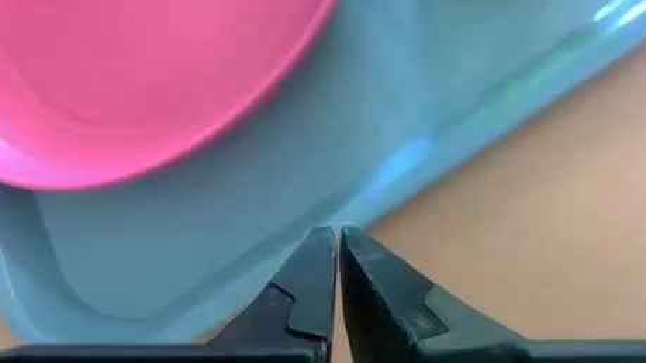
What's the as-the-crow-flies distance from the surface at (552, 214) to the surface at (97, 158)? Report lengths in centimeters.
Roughly 18.8cm in a straight line.
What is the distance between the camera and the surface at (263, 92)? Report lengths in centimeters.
Roughly 16.4cm.
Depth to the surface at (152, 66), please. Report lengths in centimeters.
Roughly 21.6cm.
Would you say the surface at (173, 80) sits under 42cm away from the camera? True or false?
True.
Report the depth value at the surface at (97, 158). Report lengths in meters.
Maybe 0.202m.
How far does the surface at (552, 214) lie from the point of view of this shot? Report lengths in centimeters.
It's roughly 16.4cm from the lens.
